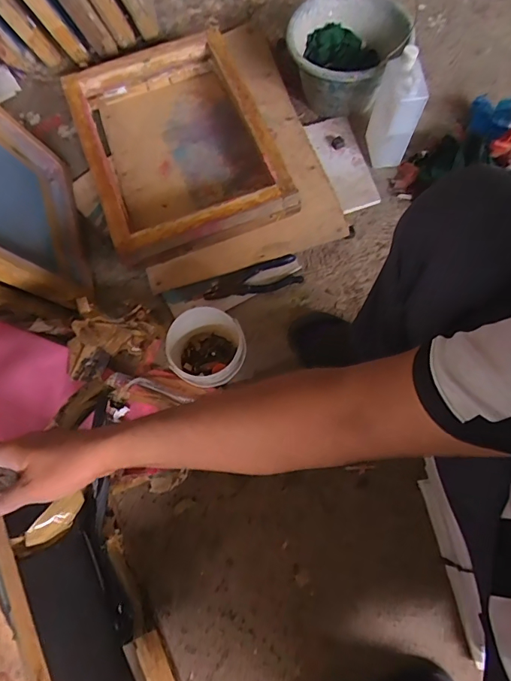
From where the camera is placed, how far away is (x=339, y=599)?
69.0 centimetres

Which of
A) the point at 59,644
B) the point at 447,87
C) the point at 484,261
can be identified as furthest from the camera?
the point at 447,87

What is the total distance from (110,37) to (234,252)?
57.6 cm

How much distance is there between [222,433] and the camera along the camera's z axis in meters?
0.416

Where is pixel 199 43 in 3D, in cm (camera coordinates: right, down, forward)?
(-11.4, -60.6, 88.8)

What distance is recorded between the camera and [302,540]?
0.716m

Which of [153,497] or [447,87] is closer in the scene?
[153,497]

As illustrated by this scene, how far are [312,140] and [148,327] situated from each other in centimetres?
53.4

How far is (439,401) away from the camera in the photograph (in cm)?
31.6

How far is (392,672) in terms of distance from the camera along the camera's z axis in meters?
0.657

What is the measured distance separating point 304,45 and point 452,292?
812 millimetres

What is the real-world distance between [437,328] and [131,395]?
0.544m

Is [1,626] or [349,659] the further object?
[349,659]

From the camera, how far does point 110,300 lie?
0.887 metres

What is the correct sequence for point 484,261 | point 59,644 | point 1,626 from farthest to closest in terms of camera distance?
point 59,644 > point 1,626 > point 484,261

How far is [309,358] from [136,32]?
0.840m

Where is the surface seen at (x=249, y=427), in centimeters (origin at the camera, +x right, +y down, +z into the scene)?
(-0.6, 8.2, 41.2)

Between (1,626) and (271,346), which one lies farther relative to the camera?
(271,346)

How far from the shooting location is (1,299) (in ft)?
2.270

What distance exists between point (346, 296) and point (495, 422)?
0.577 metres

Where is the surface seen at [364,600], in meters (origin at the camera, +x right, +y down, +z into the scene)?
(0.173, 0.411, 0.688)

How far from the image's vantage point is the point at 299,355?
797 millimetres

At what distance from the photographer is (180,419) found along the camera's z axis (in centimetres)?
41.9
